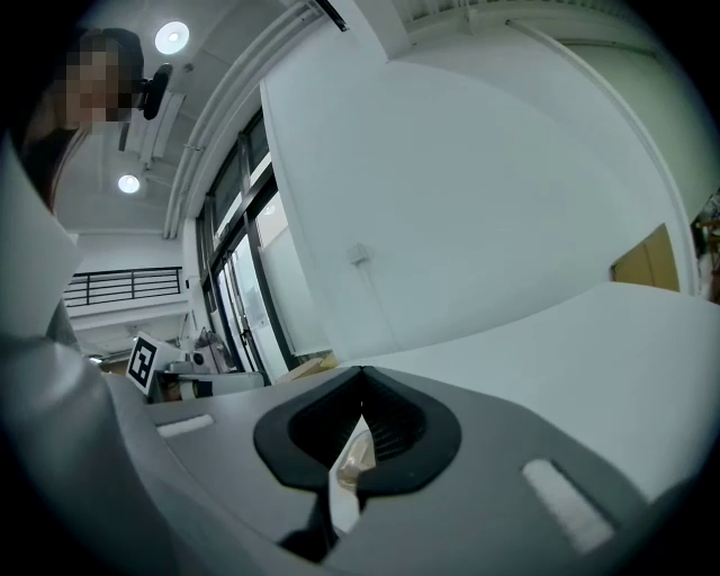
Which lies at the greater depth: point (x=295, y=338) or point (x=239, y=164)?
Point (x=239, y=164).
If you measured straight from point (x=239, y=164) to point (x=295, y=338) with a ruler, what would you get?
Around 274.2 cm.
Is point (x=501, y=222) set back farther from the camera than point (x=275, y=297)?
No.
